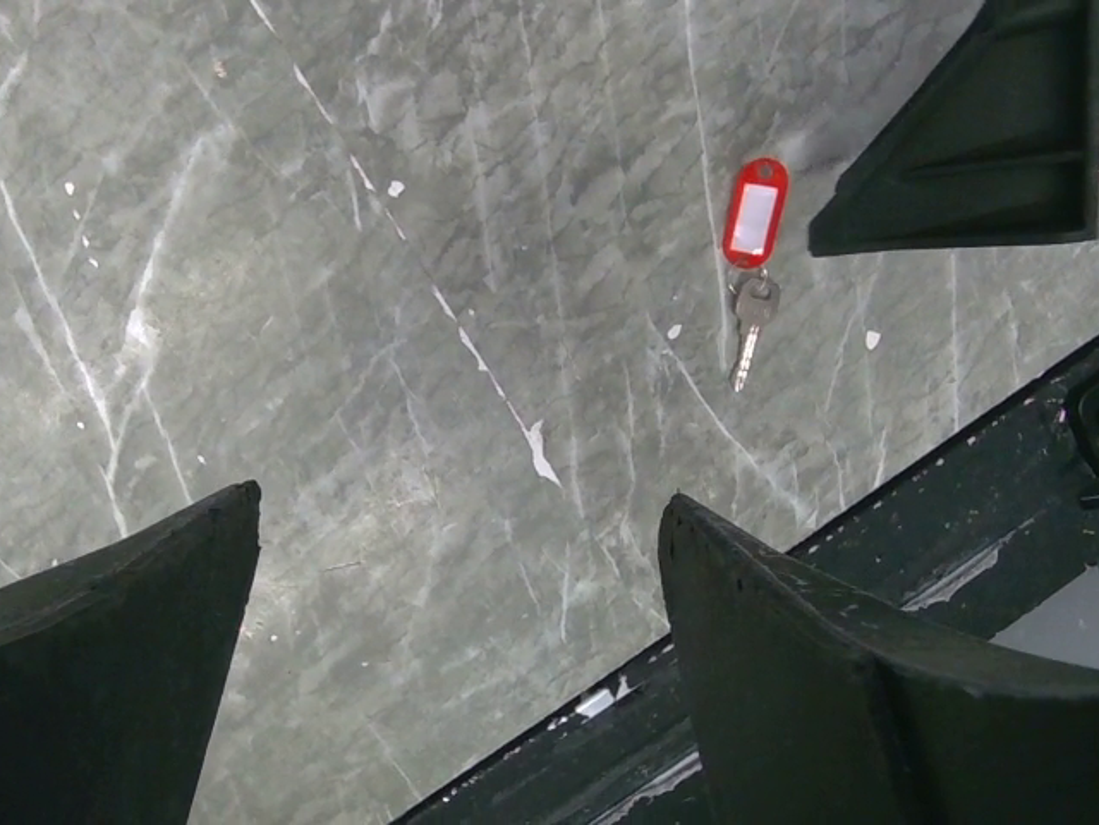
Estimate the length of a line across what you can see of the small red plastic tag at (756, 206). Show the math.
Actual size ≈ 4.8 cm
Edges: (741, 266), (769, 158)
Apparent size = √((769 − 741)² + (266 − 158)²) = 112 px
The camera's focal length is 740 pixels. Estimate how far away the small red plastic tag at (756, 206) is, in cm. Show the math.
Depth = focal length × actual size ÷ apparent size = 740 × 4.8 ÷ 112 = 31.7 cm
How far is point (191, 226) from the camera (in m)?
0.301
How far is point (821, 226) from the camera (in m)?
0.254
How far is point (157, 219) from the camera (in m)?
0.298
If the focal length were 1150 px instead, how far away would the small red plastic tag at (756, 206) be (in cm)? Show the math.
Depth = focal length × actual size ÷ apparent size = 1150 × 4.8 ÷ 112 = 49.3 cm
